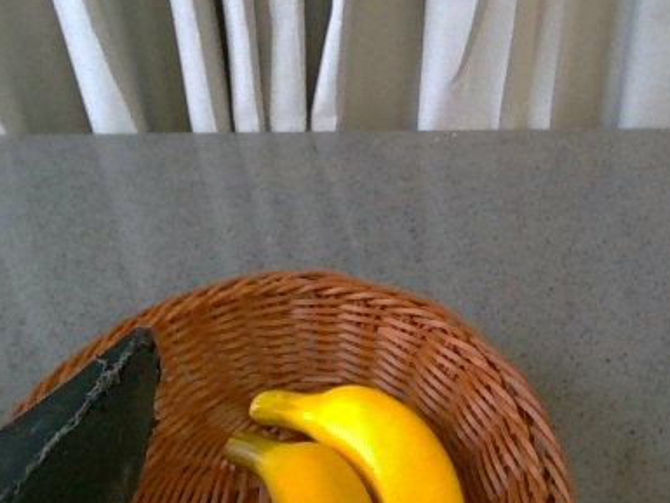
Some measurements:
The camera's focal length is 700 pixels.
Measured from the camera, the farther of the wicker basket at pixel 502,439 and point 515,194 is point 515,194.
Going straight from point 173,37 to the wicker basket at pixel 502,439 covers 0.488 m.
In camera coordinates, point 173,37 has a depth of 0.637 m.
